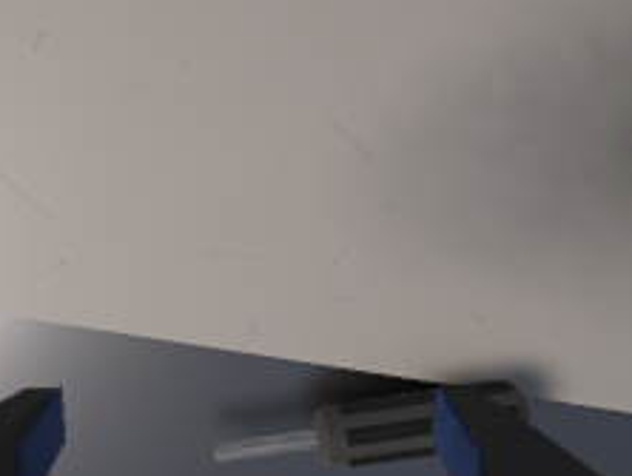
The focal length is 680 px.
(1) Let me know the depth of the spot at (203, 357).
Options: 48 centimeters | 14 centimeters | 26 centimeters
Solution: 26 centimeters
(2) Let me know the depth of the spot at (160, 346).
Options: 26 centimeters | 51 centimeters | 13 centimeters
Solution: 26 centimeters
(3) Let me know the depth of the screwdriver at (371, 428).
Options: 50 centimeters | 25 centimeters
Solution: 25 centimeters
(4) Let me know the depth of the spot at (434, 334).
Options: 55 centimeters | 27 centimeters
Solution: 27 centimeters
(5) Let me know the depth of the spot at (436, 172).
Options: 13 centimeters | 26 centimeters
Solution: 26 centimeters
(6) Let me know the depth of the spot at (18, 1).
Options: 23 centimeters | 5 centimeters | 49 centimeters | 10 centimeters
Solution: 23 centimeters
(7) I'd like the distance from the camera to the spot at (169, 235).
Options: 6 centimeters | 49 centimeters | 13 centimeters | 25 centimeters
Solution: 25 centimeters
